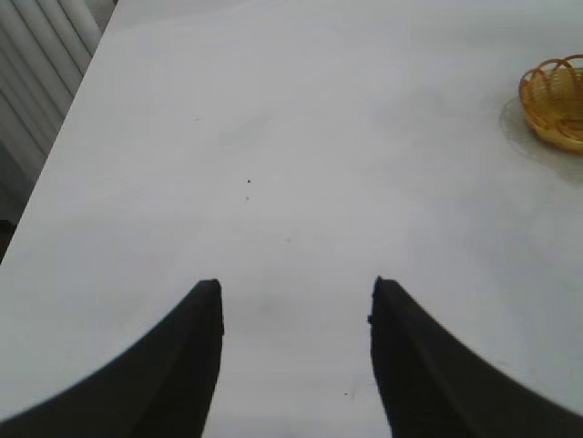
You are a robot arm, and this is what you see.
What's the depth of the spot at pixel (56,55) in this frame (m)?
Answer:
I'd say 0.589 meters.
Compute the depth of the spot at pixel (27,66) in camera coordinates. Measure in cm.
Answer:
The camera is 57.8 centimeters from the spot at pixel (27,66).
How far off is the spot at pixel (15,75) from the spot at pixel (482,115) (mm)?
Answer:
My estimate is 537 millimeters.
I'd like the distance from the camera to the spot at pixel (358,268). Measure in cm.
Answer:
That's 37.1 centimeters.
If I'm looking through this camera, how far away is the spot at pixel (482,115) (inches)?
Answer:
It's about 18.2 inches away.
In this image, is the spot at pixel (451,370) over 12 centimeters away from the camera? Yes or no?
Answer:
no
